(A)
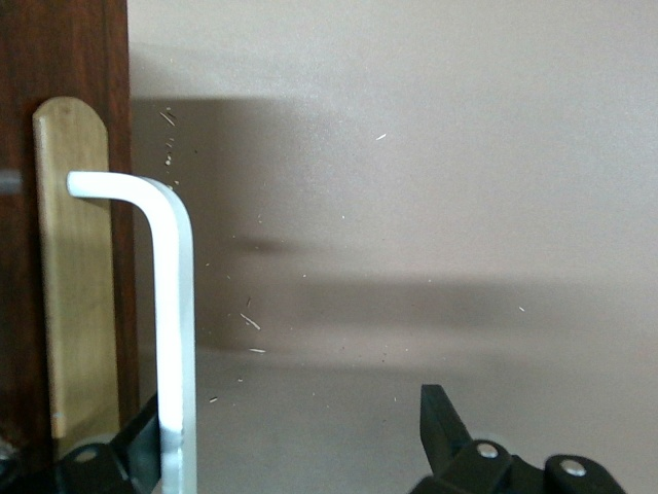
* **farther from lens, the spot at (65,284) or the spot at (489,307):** spot at (489,307)
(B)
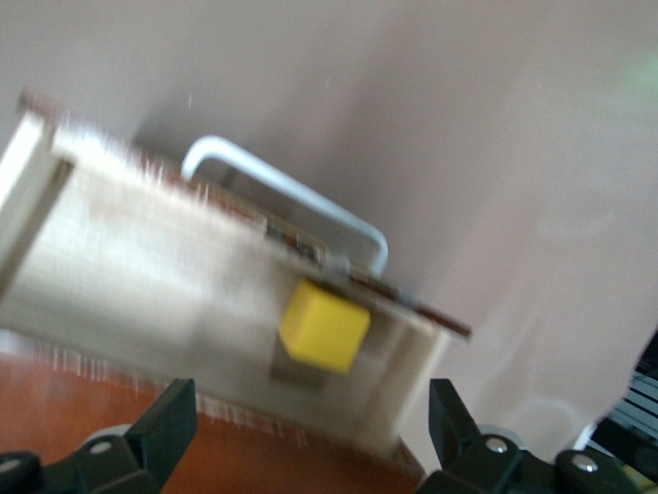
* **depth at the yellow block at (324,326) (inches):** 13
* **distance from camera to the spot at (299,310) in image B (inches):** 13
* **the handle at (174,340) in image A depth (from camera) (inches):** 5
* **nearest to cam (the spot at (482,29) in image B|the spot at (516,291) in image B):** spot at (482,29) in image B
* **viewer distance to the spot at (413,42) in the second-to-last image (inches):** 9
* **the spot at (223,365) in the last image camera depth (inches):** 14
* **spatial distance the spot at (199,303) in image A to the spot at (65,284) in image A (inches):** 6
